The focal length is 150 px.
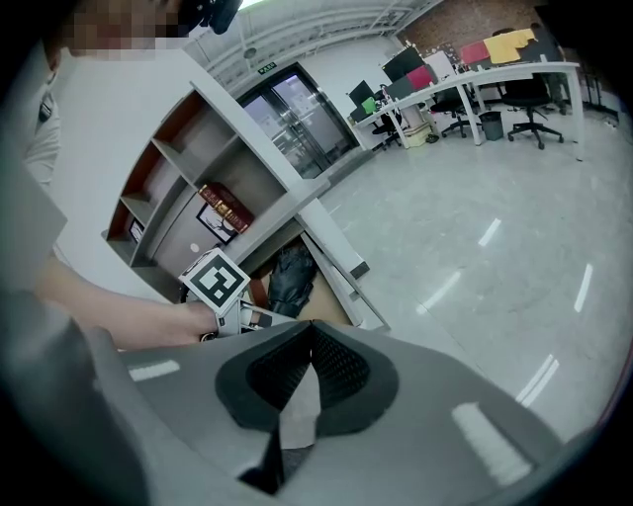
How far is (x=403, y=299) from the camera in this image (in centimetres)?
69.6

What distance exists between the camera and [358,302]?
877mm

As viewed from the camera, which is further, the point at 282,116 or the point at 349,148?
the point at 349,148

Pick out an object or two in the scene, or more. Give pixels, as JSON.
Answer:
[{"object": "umbrella", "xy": [292, 273]}]

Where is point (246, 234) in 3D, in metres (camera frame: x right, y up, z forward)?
(-0.200, 0.042, 0.432)

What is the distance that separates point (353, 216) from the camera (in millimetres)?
1608

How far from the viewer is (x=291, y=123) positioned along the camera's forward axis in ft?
8.442

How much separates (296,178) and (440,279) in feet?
2.901

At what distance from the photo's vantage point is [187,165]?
1.584 feet

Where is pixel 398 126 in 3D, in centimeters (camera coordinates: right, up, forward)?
(138.0, 196.0, 180.0)

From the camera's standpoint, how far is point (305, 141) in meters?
2.807

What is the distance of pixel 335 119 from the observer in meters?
2.660

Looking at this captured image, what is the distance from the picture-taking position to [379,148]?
2.864 meters

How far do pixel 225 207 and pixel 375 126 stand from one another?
12.352ft

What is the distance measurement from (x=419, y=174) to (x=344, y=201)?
104.1 centimetres

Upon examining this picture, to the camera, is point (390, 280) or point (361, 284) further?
point (361, 284)

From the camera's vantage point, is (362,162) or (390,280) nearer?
(390,280)

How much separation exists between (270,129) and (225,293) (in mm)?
3571
